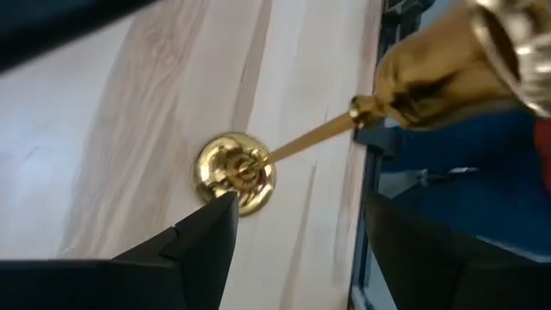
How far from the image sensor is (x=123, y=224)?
0.192 meters

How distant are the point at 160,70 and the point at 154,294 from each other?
0.211 metres

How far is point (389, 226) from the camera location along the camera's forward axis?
0.282 feet

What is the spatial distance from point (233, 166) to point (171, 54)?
10.6cm

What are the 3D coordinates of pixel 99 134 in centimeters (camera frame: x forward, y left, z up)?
(19.5, 12.5, 1.6)

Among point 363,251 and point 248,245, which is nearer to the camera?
point 248,245

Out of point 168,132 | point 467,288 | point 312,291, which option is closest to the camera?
point 467,288

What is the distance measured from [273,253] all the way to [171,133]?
130mm

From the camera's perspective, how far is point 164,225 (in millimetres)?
203

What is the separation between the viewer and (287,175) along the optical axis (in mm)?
259

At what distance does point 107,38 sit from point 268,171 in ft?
0.533

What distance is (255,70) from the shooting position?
26.3 cm

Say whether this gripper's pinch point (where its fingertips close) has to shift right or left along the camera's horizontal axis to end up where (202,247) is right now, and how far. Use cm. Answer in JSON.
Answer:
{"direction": "left", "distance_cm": 2.8}

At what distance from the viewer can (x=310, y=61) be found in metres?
0.296

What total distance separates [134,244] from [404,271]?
17.9 centimetres

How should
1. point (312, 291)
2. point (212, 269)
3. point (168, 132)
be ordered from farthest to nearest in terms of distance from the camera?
1. point (312, 291)
2. point (168, 132)
3. point (212, 269)

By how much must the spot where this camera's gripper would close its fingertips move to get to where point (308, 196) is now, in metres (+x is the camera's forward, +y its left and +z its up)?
(0.156, -0.020, -0.018)

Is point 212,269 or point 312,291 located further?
point 312,291

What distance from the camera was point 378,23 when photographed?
1.111 ft

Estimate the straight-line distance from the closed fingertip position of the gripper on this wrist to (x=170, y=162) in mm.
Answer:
139

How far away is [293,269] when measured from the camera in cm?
24.5

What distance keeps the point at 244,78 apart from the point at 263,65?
2.6 centimetres

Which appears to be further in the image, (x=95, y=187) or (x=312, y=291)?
(x=312, y=291)

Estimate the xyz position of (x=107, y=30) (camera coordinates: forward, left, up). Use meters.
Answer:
(0.210, 0.129, 0.097)

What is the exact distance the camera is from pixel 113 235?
188 millimetres

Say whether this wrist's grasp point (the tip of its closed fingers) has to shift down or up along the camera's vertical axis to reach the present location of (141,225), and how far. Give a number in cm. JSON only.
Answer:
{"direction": "down", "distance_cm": 2.8}

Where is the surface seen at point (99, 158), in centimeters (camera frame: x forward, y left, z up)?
(19.3, 12.4, 0.0)
